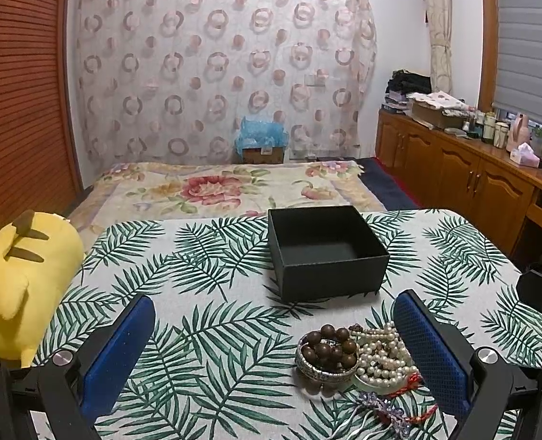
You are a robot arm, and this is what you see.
### Give me the range from the camera to the open black box at (325, 252).
(a) 193 mm
(b) 422 mm
(b)

### The purple flower hairpin at (371, 418) is how far from the camera?
(a) 205 mm
(b) 408 mm
(a)

### Which of the floral cover at (226, 184) and pixel (477, 241) is the camera farther from?
(a) the floral cover at (226, 184)
(b) pixel (477, 241)
(a)

### Depth-wise, which is further back, pixel (113, 258) or pixel (323, 202)?
(a) pixel (113, 258)
(b) pixel (323, 202)
(b)

